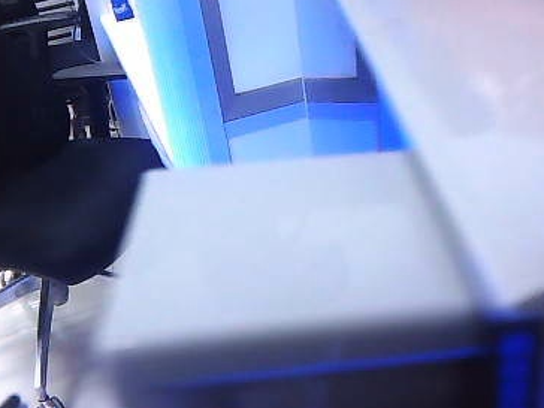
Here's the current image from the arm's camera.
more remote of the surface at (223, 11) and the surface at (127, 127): the surface at (127, 127)
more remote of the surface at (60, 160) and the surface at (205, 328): the surface at (60, 160)
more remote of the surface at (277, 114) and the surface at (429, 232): the surface at (277, 114)
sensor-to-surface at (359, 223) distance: 6.9 centimeters
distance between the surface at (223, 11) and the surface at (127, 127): 110.4 centimeters
